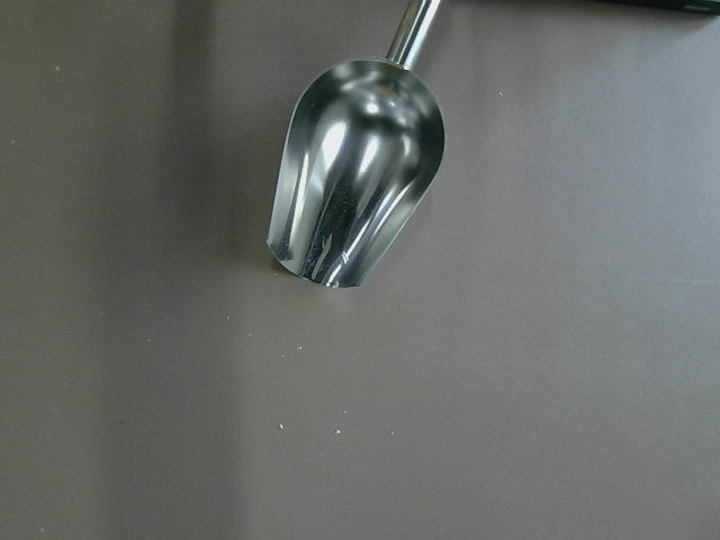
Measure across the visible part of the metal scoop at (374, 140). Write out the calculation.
True span ≈ 9.6 cm
Endpoints: (290, 124), (441, 154)
Span in pixels = sqrt((441 - 290)^2 + (154 - 124)^2) = 154 px
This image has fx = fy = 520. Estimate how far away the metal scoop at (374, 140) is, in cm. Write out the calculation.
Distance = focal length * true span / span in pixels = 520 * 9.6 / 154 = 32.4 cm
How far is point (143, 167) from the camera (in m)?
0.348
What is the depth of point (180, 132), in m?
0.350
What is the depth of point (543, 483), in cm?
37.4
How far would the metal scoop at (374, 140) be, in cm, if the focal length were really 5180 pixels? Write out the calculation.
Distance = focal length * true span / span in pixels = 5180 * 9.6 / 154 = 322.9 cm
